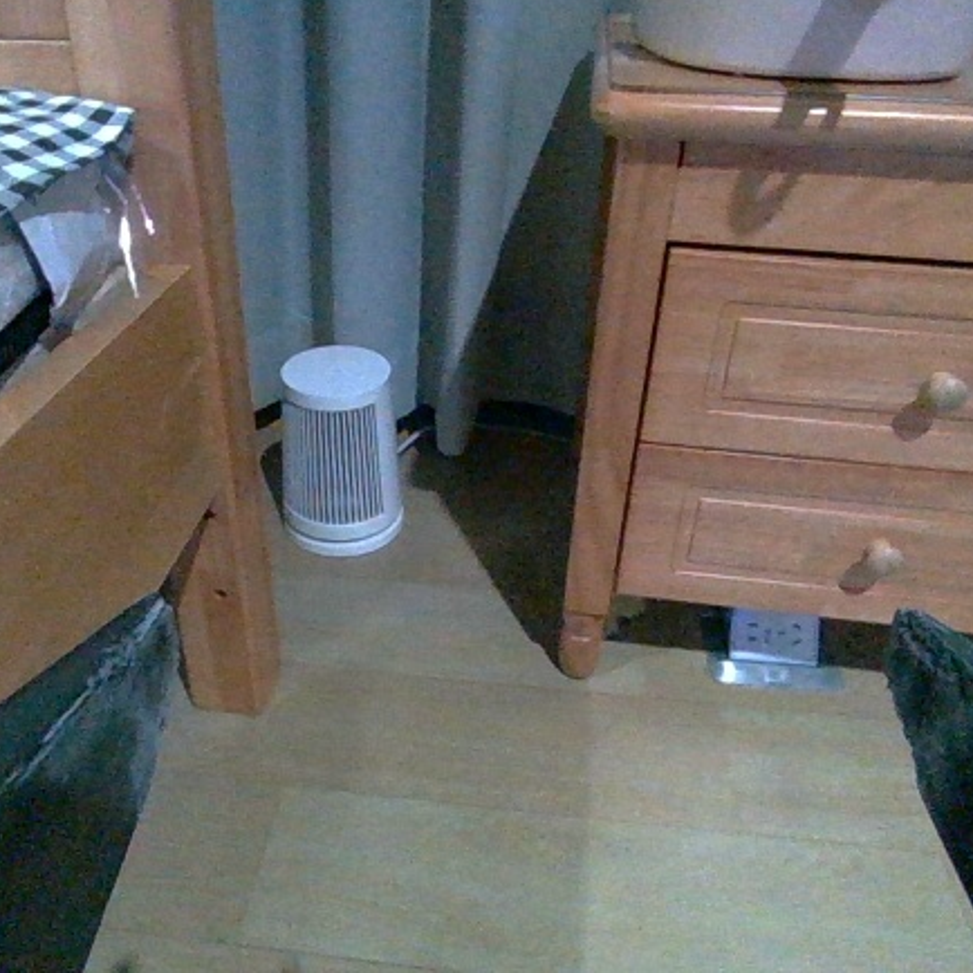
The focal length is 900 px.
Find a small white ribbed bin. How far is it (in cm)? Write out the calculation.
Location: (341, 447)
Opposite edges: (341, 346), (341, 554)
Apparent size = 554 - 346 = 208 px
Real size ≈ 21.5 cm
Depth = focal length · real size / apparent size = 900 · 21.5 / 208 = 93.0 cm
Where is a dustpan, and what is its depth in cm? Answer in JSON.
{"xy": [814, 12], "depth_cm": 51.0}
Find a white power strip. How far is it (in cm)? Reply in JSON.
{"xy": [770, 644], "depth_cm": 78.8}
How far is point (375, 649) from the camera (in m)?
0.821
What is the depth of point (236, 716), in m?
0.752
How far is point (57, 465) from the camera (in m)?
0.385
